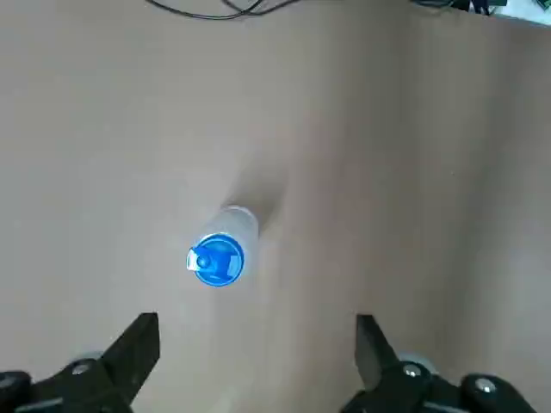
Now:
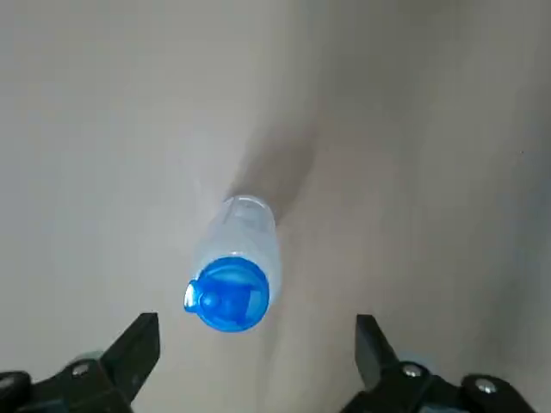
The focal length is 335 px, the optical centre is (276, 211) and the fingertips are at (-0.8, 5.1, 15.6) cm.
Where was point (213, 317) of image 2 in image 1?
[205, 274]
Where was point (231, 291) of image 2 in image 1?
[218, 255]
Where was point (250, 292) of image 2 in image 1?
[230, 256]
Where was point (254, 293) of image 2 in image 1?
[233, 258]
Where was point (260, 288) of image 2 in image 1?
[237, 255]
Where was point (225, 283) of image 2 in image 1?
[214, 250]
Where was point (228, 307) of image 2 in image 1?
[216, 266]
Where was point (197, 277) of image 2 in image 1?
[196, 245]
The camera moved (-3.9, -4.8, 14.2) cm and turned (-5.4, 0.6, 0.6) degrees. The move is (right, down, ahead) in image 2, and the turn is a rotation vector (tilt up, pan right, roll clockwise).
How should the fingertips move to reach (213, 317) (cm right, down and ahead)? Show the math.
Match in image 1: (205, 274)
Lens distortion: small
With the camera's turn undone = (205, 274) rotated by (5.4, -0.6, -0.6) degrees = (203, 243)
Shift in y = 243 - 317 = -74 px
Pixels from centre = 243 - 211 = 32 px
Depth = (focal length * move down - pixels from centre * move ahead) / shift = (335 * (-4.8) - 32 * 14.2) / (-74) = (-1608 - 454.4) / (-74) = -2062.4 / (-74) = 27.9 cm
Right of the camera = (x - centre x) * depth / focal length = (213 - 276) * 27.9 / 335 = -5.2 cm
Down from the camera = (y - centre y) * depth / focal length = (317 - 211) * 27.9 / 335 = 8.8 cm
From the fingertips = (right, down, depth) - fingertips = (-5.2, 8.8, 27.9) - (-0.8, 5.1, 15.6) = (-4.4, 3.7, 12.3) cm
Between the fingers? no
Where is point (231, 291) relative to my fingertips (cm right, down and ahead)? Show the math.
Match in image 1: (218, 255)
Lens distortion: small
With the camera's turn undone = (218, 255) rotated by (5.4, -0.6, -0.6) degrees = (215, 224)
Shift in y = 224 - 291 = -67 px
Pixels from centre = 224 - 211 = 13 px
Depth = (focal length * move down - pixels from centre * move ahead) / shift = (335 * (-4.8) - 13 * 14.2) / (-67) = (-1608 - 184.6) / (-67) = -1792.6 / (-67) = 26.8 cm
Right of the camera = (x - centre x) * depth / focal length = (231 - 276) * 26.8 / 335 = -3.6 cm
Down from the camera = (y - centre y) * depth / focal length = (291 - 211) * 26.8 / 335 = 6.4 cm
From the fingertips = (right, down, depth) - fingertips = (-3.6, 6.4, 26.8) - (-0.8, 5.1, 15.6) = (-2.8, 1.3, 11.2) cm
Between the fingers? no
